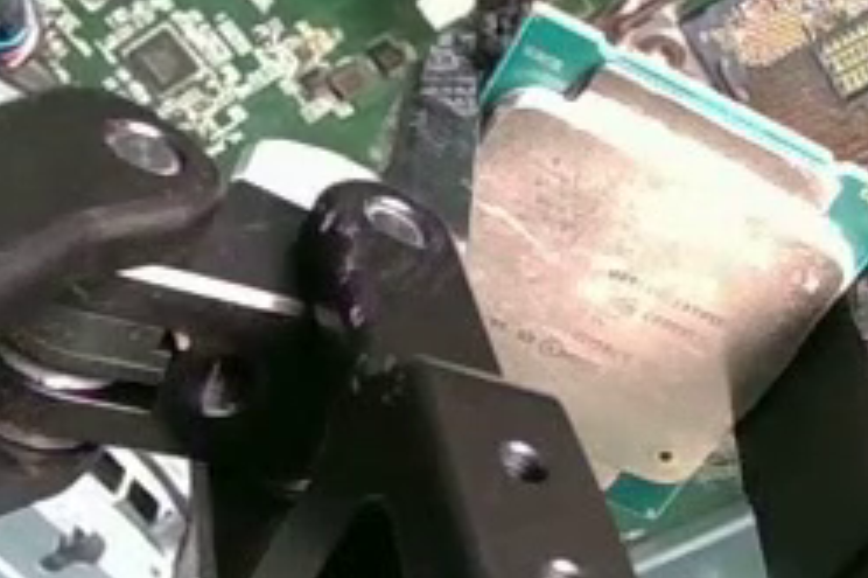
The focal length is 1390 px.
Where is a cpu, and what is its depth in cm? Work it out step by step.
Location: (656, 274)
Opposite edges: (480, 106), (783, 366)
Size in the image = √((783 - 480)² + (366 - 106)²) = 399 px
True size ≈ 4.3 cm
Depth = focal length · true size / size in the image = 1390 · 4.3 / 399 = 15.0 cm
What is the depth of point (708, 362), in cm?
15.1
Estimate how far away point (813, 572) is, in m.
0.13
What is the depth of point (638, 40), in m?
0.27
